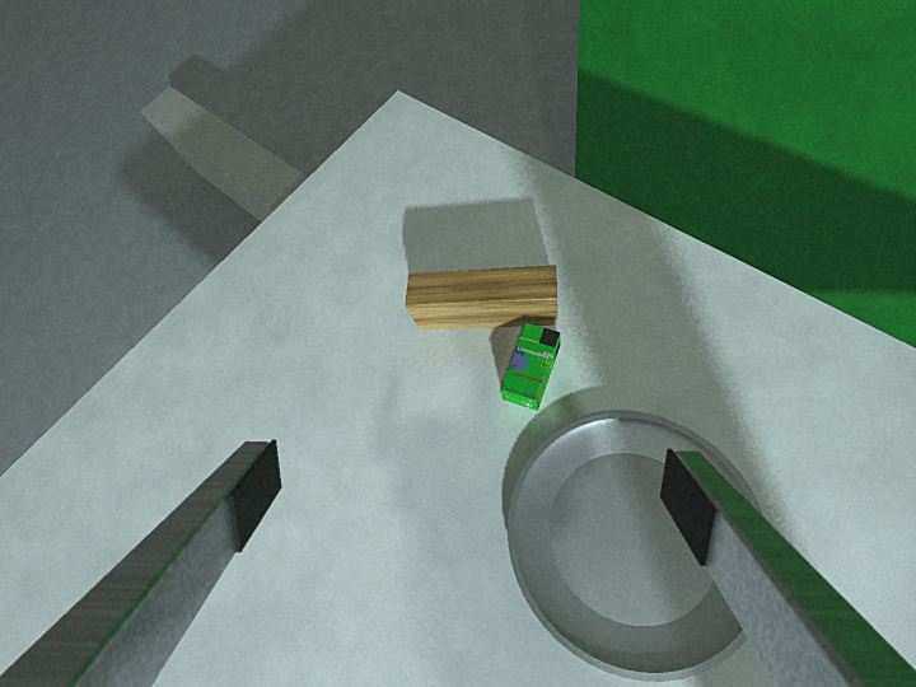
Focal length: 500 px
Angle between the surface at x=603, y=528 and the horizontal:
0 degrees
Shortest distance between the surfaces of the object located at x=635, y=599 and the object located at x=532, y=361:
22 millimetres
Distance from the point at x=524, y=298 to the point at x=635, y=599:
205 millimetres
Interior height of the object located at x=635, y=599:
8 millimetres
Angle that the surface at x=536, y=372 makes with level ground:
0 degrees
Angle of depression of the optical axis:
64 degrees
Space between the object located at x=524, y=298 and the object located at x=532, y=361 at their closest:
8 millimetres
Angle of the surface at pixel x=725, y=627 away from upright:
68 degrees
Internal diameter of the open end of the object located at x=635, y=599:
148 millimetres
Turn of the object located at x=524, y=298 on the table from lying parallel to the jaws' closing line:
2 degrees
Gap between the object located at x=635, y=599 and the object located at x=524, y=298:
78 millimetres
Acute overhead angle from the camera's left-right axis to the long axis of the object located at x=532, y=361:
68 degrees
